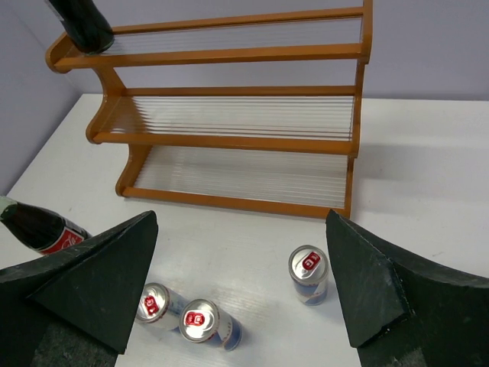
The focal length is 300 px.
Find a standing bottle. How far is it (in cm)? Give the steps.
Location: (42, 230)
Opposite edges: (29, 248), (49, 209)
Size in the image = sqrt((49 - 29)^2 + (248 - 209)^2) = 44 px
True size ≈ 5.9 cm
Distance = focal length * true size / size in the image = 300 * 5.9 / 44 = 40.2 cm
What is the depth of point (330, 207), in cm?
54.0
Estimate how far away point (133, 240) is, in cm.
12.0
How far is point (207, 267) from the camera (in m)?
0.55
